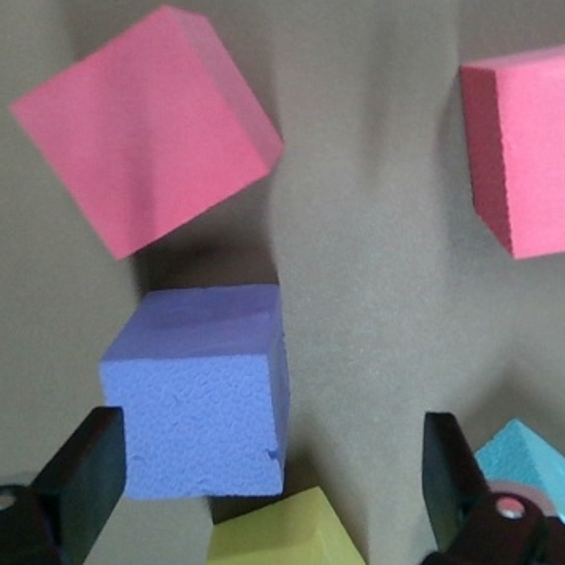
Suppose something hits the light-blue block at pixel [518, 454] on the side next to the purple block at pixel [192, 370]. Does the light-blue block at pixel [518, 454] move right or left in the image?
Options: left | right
right
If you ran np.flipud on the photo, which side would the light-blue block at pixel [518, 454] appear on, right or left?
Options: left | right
right
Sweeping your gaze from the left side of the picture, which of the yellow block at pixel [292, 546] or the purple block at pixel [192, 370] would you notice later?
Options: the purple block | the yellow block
the yellow block
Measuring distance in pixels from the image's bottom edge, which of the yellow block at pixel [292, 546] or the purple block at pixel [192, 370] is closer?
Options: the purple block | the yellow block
the yellow block
